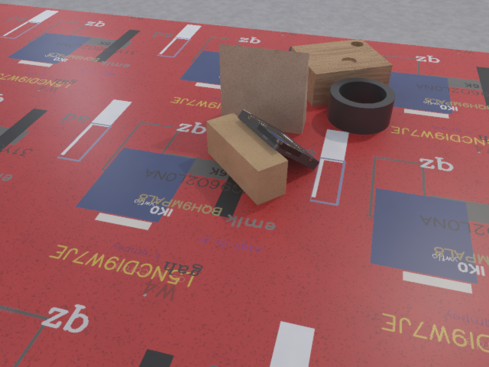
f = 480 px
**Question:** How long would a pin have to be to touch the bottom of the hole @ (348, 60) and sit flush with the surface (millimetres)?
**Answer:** 5

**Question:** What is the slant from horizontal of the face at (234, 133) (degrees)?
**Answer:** 0

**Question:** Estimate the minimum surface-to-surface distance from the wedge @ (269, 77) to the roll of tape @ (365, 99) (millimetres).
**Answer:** 37

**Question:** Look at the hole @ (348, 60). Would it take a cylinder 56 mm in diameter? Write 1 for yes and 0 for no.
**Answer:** 0

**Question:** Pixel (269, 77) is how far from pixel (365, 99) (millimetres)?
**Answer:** 200

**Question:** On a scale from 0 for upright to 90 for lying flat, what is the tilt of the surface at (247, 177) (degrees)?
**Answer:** 0

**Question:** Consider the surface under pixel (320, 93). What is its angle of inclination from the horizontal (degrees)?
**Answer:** 90

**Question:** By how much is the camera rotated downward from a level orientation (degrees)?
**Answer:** 39

